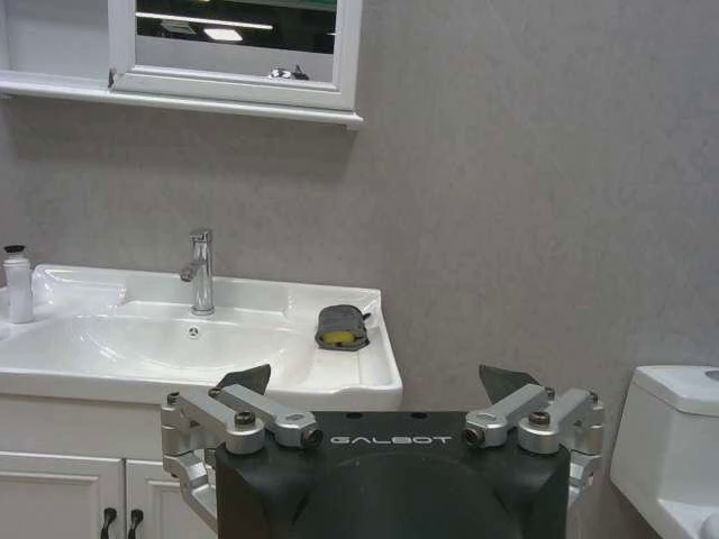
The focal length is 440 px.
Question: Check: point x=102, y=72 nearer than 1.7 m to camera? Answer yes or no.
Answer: Yes

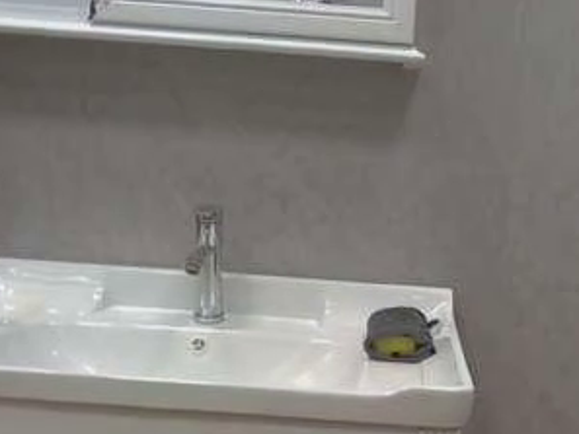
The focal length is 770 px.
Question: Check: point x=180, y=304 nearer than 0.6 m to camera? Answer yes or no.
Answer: No

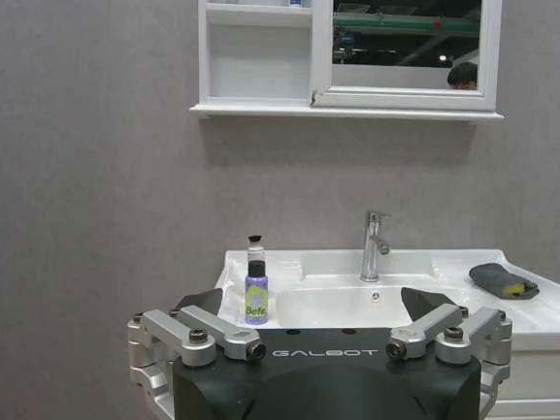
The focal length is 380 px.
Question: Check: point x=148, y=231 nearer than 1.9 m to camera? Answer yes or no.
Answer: Yes

